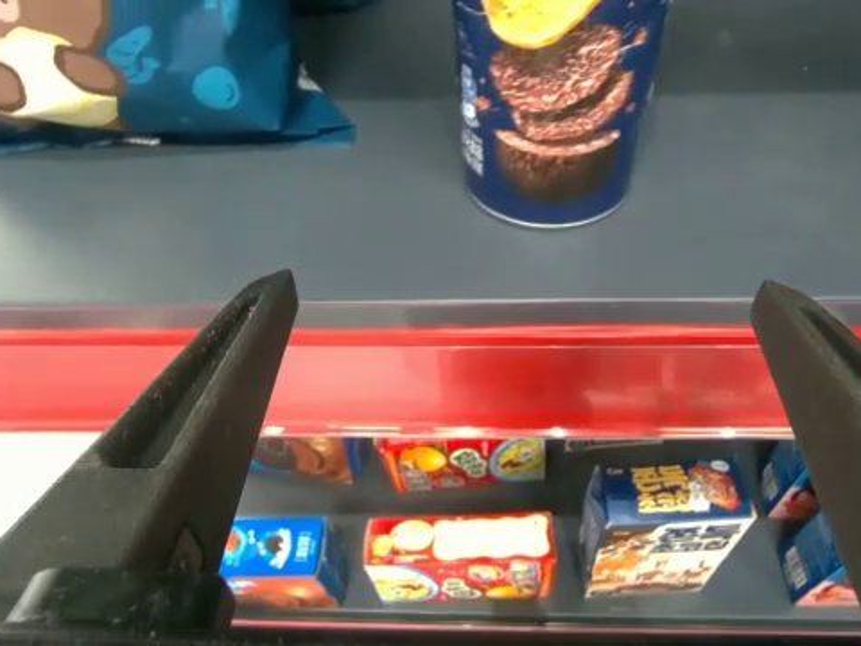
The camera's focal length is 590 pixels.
- the red box near (438, 557) depth value: 45.3 centimeters
- measured depth of the red shelf lip near (495, 379): 19.6 centimeters
- real length of the red box near (438, 557): 14.8 centimeters
